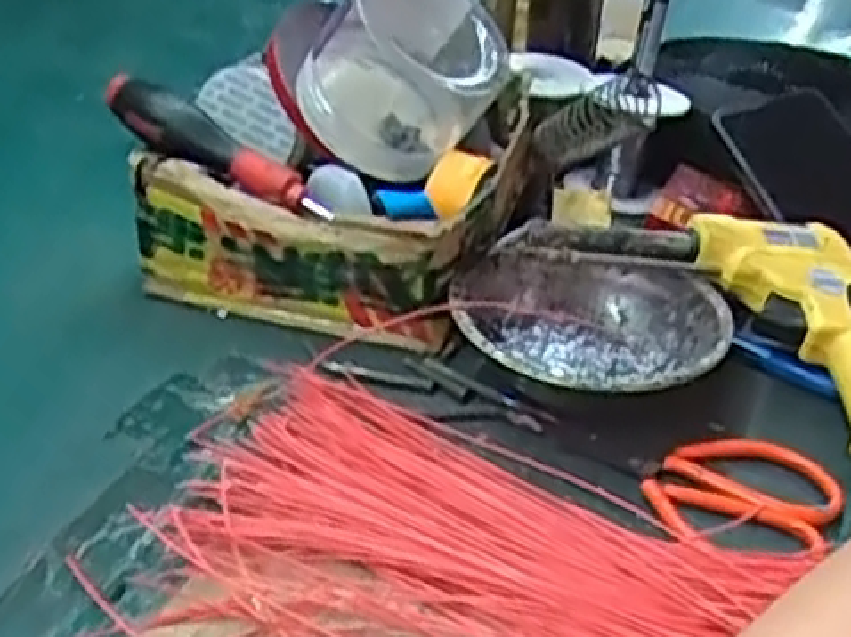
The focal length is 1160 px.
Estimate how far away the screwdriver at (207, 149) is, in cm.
54.2
